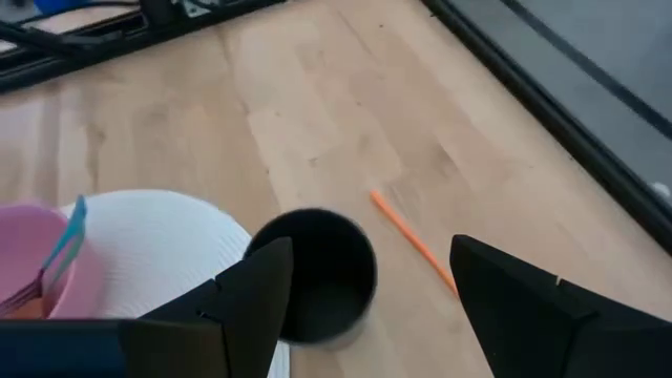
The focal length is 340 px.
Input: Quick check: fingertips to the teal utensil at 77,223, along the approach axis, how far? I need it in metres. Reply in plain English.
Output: Along the tool axis, the teal utensil at 77,223 sits beyond the tool tip by 0.139 metres.
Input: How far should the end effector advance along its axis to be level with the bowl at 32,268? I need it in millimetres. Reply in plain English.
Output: The axial distance from the jaws to the bowl at 32,268 is 179 millimetres.
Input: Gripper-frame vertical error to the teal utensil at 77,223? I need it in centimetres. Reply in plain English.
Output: For the arm to point straight at the teal utensil at 77,223, its up/down shift in the end effector's frame is 6.0 centimetres down.
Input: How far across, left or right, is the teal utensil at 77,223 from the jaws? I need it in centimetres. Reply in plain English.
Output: The left/right gap between the gripper fingers and the teal utensil at 77,223 measures 21.3 centimetres to the left.
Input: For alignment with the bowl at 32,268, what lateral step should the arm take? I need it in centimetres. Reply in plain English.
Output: For the fingers to line up with the bowl at 32,268, the hand should shift 30.3 centimetres to the left.
